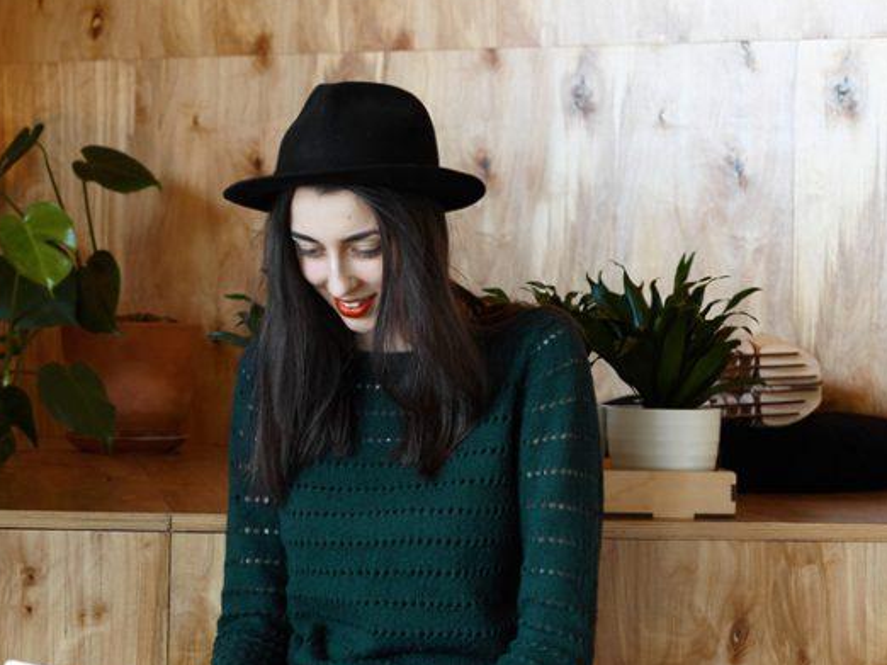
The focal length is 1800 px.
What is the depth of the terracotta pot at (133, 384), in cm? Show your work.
Edges: (62, 345), (203, 345)
Actual size ≈ 27.2 cm
Size in the image = 203 - 62 = 141 px
Depth = focal length · actual size / size in the image = 1800 · 27.2 / 141 = 347.2 cm
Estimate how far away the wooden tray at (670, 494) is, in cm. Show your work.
Edges: (603, 494), (734, 495)
Actual size ≈ 17.4 cm
Size in the image = √((734 - 603)² + (495 - 494)²) = 131 px
Depth = focal length · actual size / size in the image = 1800 · 17.4 / 131 = 239.1 cm
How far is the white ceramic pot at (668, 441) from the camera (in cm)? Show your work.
Edges: (604, 434), (720, 441)
Actual size ≈ 15.8 cm
Size in the image = √((720 - 604)² + (441 - 434)²) = 116 px
Depth = focal length · actual size / size in the image = 1800 · 15.8 / 116 = 245.2 cm
